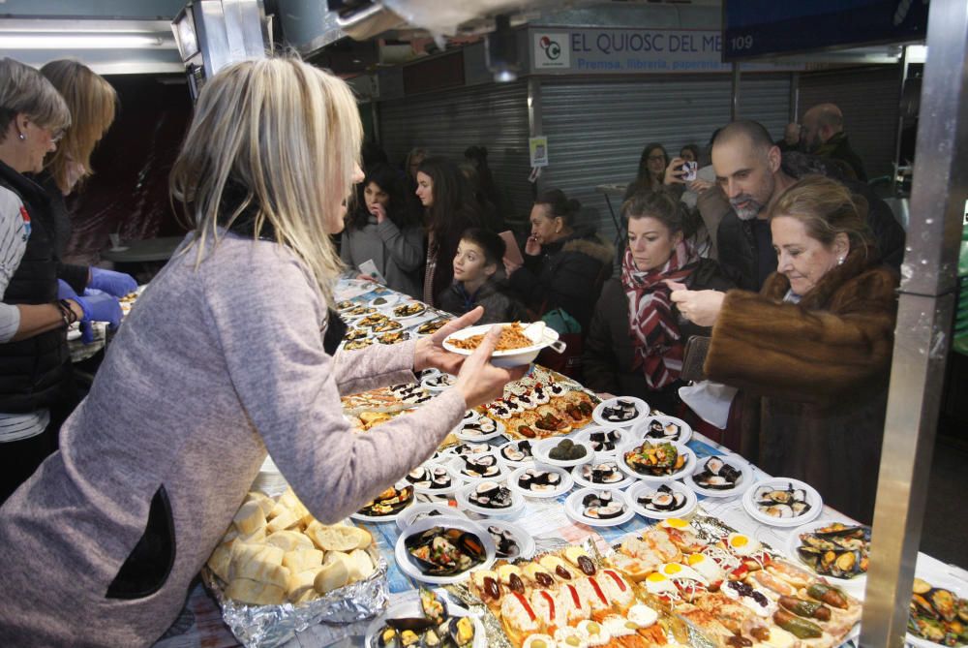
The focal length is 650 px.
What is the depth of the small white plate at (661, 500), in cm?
188.7
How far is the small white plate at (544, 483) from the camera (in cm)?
201.2
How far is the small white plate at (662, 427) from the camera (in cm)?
230.1
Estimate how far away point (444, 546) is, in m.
1.664
